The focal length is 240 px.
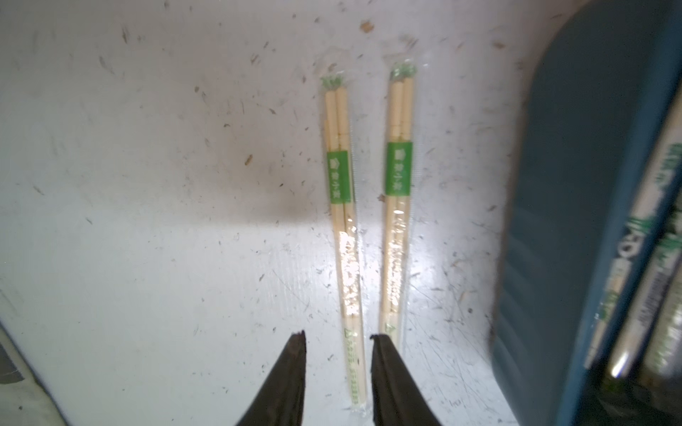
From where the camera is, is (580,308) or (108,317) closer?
(580,308)

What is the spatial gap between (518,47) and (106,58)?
20.7cm

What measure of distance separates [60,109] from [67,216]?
59 mm

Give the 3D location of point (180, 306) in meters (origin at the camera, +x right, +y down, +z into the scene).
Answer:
(-0.108, 0.060, 0.161)

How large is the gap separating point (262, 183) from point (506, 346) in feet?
0.553

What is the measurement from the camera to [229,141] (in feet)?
0.432

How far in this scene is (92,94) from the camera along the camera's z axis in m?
0.127

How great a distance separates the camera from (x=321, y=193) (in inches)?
5.46

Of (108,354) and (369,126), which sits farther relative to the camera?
(108,354)

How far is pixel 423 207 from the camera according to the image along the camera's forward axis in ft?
0.457

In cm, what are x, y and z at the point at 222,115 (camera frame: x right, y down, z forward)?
(-6.3, -4.9, 12.8)

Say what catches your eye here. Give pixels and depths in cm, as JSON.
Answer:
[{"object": "table", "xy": [147, 257], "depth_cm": 15.2}]

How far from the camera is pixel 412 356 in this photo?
0.168 m

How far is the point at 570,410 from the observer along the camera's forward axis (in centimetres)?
9.6

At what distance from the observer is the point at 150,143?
133 mm

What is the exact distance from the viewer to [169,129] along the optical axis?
130 mm

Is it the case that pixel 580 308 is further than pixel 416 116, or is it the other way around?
pixel 416 116

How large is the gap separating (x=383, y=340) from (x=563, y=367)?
73mm
